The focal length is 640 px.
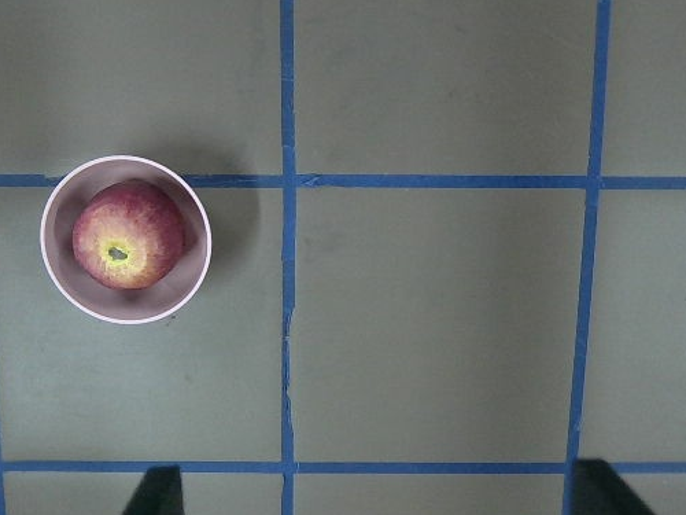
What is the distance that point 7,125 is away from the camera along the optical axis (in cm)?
48.1

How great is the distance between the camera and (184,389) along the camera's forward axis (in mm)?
524

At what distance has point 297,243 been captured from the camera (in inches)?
19.87

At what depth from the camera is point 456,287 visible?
0.514 m

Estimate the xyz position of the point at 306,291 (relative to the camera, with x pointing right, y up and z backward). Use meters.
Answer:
(-0.029, -0.028, -0.512)

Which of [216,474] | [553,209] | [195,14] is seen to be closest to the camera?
[195,14]

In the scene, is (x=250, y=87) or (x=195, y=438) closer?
(x=250, y=87)

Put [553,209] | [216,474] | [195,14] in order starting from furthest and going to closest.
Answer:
1. [216,474]
2. [553,209]
3. [195,14]

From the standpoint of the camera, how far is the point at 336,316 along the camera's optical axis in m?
0.516

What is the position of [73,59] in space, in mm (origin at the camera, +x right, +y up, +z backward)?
(-204, 150, -474)

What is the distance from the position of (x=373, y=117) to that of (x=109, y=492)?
1.253ft

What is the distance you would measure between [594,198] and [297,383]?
28.0cm

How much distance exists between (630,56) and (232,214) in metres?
0.327

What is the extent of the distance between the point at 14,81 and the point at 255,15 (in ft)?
0.627

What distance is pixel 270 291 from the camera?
511 millimetres

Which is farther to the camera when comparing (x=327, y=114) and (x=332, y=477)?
(x=332, y=477)

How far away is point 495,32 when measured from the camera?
0.480 metres

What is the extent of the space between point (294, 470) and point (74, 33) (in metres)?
0.389

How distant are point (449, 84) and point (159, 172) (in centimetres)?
22.8

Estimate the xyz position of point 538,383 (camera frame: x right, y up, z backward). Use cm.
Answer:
(16.1, -10.4, -53.1)

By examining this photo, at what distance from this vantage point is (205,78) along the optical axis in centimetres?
48.0

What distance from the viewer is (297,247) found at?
50.5 centimetres

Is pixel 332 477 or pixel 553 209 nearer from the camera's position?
pixel 553 209
